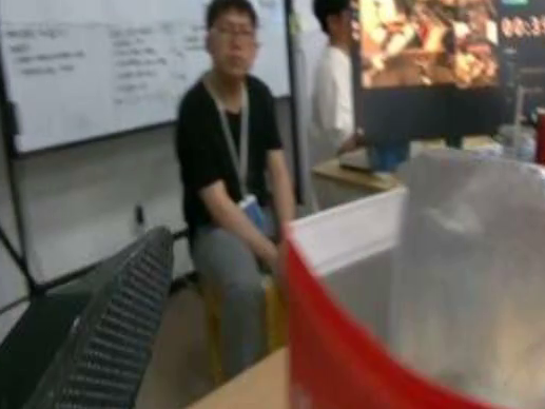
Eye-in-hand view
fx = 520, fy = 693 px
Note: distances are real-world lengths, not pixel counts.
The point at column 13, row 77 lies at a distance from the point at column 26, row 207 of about 0.5 m.
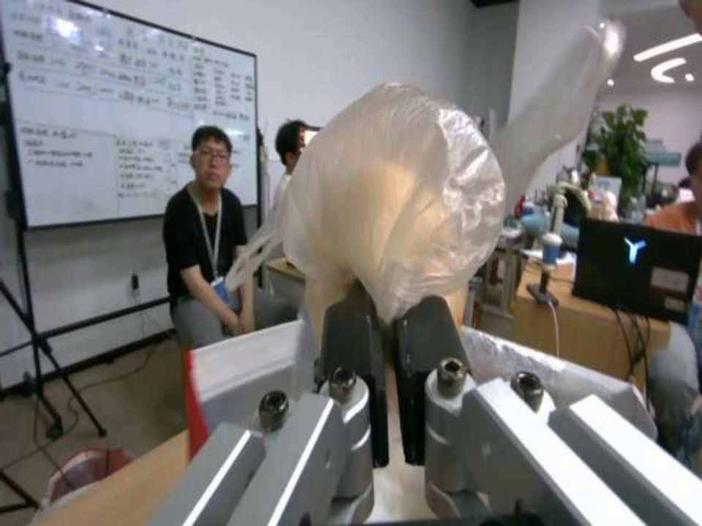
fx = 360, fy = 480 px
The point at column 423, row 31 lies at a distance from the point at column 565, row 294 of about 3.8 m.
